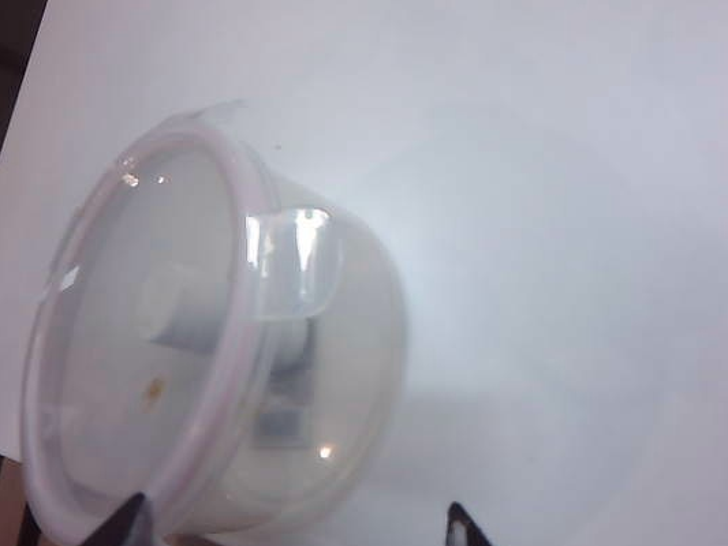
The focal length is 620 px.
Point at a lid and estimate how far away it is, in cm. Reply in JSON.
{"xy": [180, 261], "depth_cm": 24.3}
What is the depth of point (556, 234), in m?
0.206
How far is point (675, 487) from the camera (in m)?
0.161
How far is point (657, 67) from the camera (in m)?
0.197
